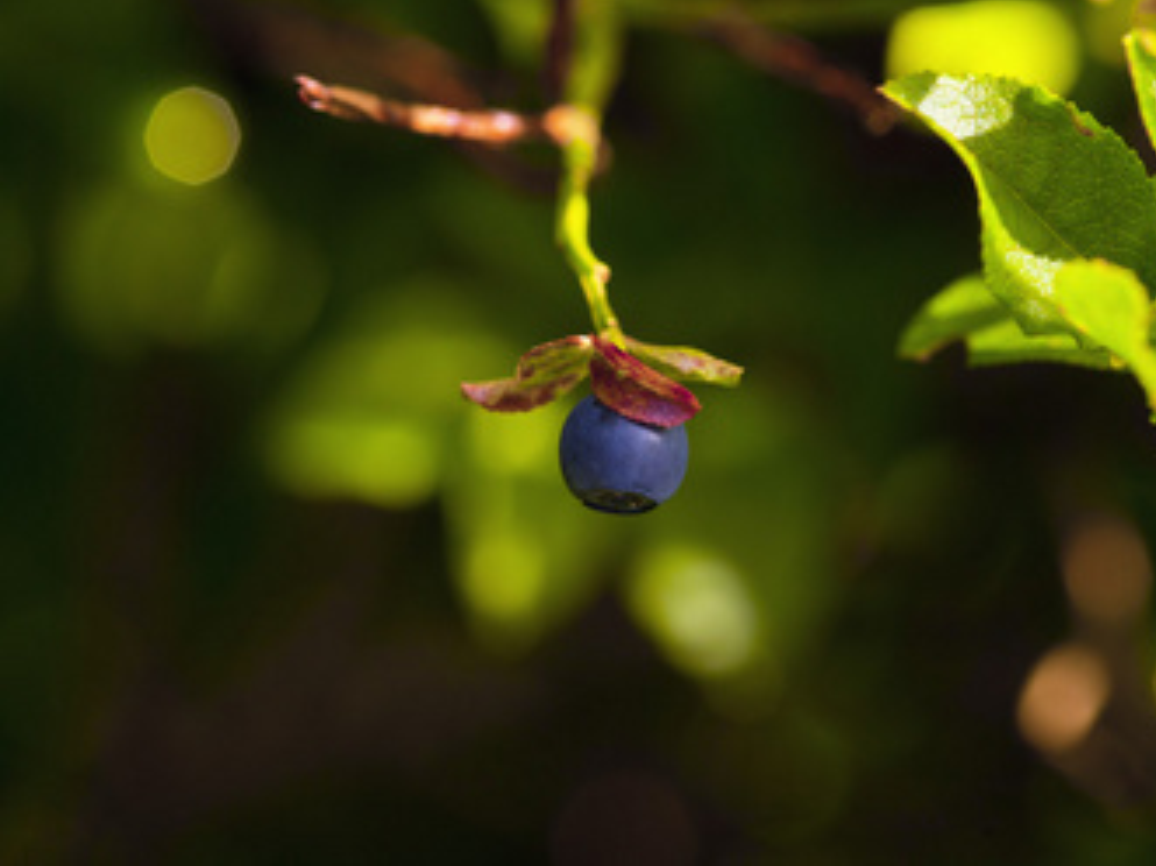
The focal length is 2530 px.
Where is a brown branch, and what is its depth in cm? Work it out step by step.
Location: (424, 116)
Edges: (298, 89), (553, 137)
Size in the image = sqrt((553 - 298)^2 + (137 - 89)^2) = 259 px
Real size: about 1.5 cm
Distance from the camera = focal length * real size / size in the image = 2530 * 1.5 / 259 = 14.7 cm
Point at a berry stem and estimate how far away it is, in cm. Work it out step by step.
Location: (578, 211)
Edges: (567, 106), (602, 336)
Size in the image = sqrt((602 - 567)^2 + (336 - 106)^2) = 233 px
Real size: about 1.4 cm
Distance from the camera = focal length * real size / size in the image = 2530 * 1.4 / 233 = 15.2 cm
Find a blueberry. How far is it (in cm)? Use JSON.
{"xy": [619, 459], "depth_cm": 13.6}
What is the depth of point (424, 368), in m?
0.22
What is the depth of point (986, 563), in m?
0.25
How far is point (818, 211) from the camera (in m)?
0.23
